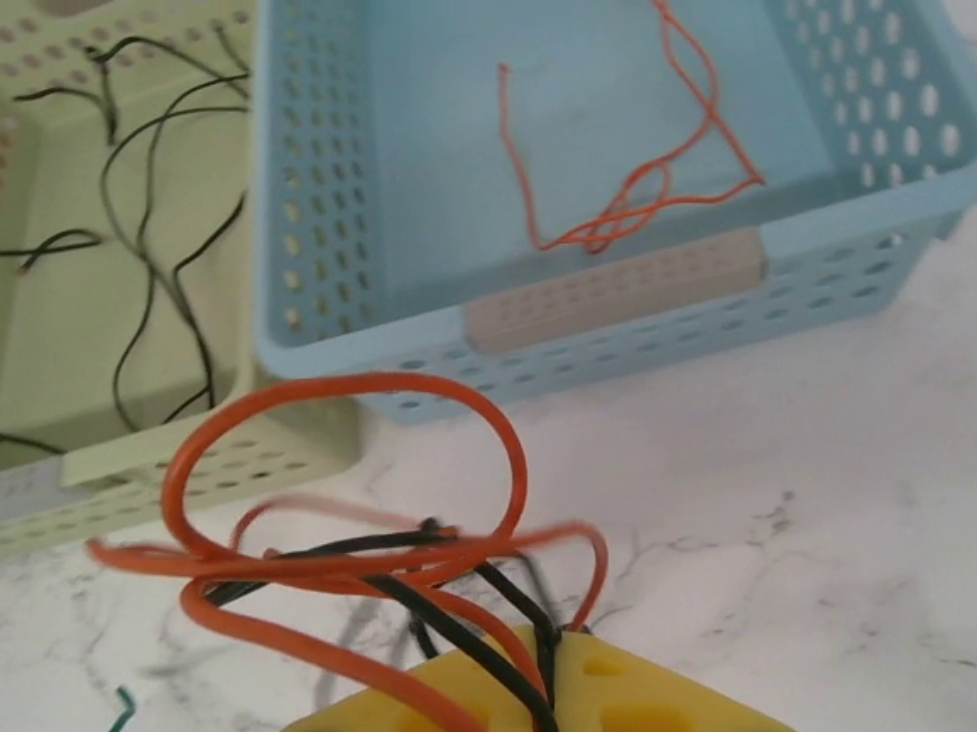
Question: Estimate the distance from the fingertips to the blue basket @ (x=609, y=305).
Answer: It measures 104 millimeters.

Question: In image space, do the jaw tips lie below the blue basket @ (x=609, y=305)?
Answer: Yes.

